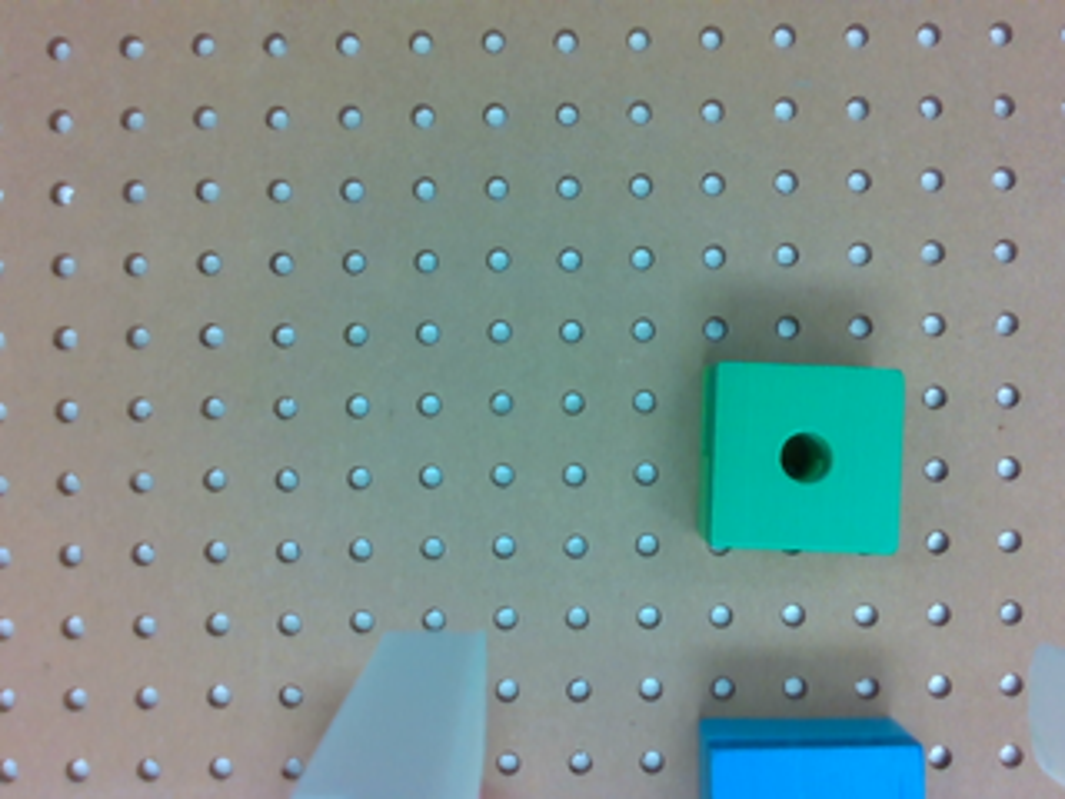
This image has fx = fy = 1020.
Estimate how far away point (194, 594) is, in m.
0.361
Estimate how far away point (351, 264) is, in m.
0.360
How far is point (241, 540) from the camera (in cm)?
36.0
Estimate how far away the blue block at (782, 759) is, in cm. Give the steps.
Real size ≈ 7.1 cm
Edges: (700, 759), (923, 759)
Size in pixels = 923 - 700 = 223 px
Distance from the camera = focal length * real size / size in pixels = 1020 * 7.1 / 223 = 32.5 cm
